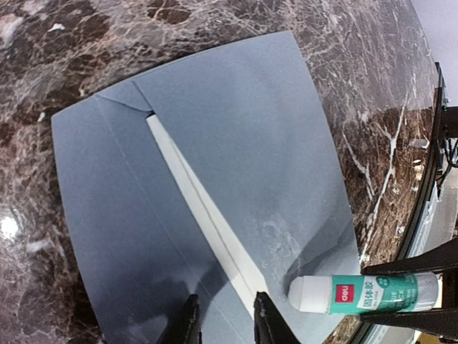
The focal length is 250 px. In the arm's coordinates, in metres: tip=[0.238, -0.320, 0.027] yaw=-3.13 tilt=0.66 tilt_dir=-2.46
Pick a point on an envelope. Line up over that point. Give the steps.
Envelope: at (202, 188)
Going straight down, the gripper lands at: (214, 291)
Offset right in the image ≈ -0.004 m
Offset up in the image ≈ 0.048 m
Image right, in the arm's axes = (cos(yaw), sin(yaw)) = (cos(-3.13), sin(-3.13)) = (-1.000, -0.012)
Image up, in the arm's axes = (-sin(yaw), cos(yaw)) = (0.012, -1.000)
Move = offset right × image right + offset up × image up = -0.004 × (-1.000, -0.012) + 0.048 × (0.012, -1.000) = (0.005, -0.048) m
Target = tip + move = (0.238, -0.320) + (0.005, -0.048) = (0.243, -0.368) m
Distance to move = √(0.005² + (-0.048)²) = 0.048 m
Lined up to begin with (within 0.02 m)? 0.048 ≥ 0.02, so no
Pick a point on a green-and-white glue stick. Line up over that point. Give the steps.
Green-and-white glue stick: at (406, 293)
Going straight down, the gripper lands at: (214, 291)
Offset right in the image ≈ 0.077 m
Offset up in the image ≈ -0.009 m
Image right, in the arm's axes = (cos(yaw), sin(yaw)) = (cos(-3.13), sin(-3.13)) = (-1.000, -0.012)
Image up, in the arm's axes = (-sin(yaw), cos(yaw)) = (0.012, -1.000)
Move = offset right × image right + offset up × image up = 0.077 × (-1.000, -0.012) + (-0.009) × (0.012, -1.000) = (-0.077, 0.008) m
Target = tip + move = (0.238, -0.320) + (-0.077, 0.008) = (0.161, -0.312) m
Distance to move = √((-0.077)² + 0.008²) = 0.077 m
Lined up to begin with (within 0.02 m)? 0.077 ≥ 0.02, so no
